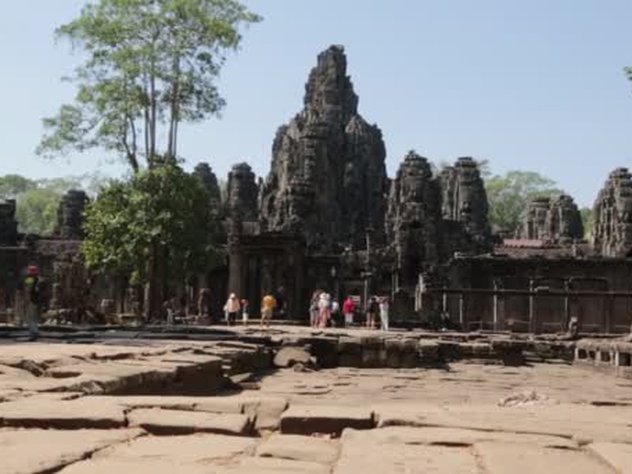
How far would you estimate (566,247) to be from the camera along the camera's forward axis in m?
46.7

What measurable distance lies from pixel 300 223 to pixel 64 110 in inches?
653

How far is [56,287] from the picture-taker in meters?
23.5

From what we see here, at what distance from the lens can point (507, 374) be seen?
13.8m

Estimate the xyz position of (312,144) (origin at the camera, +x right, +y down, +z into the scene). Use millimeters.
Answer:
(-205, -5632, 48458)

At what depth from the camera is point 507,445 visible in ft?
11.6

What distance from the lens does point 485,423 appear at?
4.20 metres

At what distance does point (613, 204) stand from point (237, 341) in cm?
3628

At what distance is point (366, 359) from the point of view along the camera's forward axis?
14973mm

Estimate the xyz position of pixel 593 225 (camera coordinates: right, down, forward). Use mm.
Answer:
(16435, -697, 46224)

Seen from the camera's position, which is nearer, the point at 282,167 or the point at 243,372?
the point at 243,372

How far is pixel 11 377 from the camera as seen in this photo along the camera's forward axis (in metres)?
6.16

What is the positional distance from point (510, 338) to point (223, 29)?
608 inches

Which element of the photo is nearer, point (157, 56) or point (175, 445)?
point (175, 445)

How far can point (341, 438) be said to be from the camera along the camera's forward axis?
3.82 m

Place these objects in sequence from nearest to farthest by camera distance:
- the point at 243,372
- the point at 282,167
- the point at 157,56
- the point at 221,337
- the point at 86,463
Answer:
1. the point at 86,463
2. the point at 243,372
3. the point at 221,337
4. the point at 157,56
5. the point at 282,167

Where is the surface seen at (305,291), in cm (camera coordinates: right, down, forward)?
(-43, 231, 3352)

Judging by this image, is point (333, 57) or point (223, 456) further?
point (333, 57)

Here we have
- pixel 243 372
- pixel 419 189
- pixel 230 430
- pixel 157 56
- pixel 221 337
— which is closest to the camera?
pixel 230 430

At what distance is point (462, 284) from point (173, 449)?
31.5 metres

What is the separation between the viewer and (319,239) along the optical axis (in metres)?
42.7

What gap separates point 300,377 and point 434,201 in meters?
26.9

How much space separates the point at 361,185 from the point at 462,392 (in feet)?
149
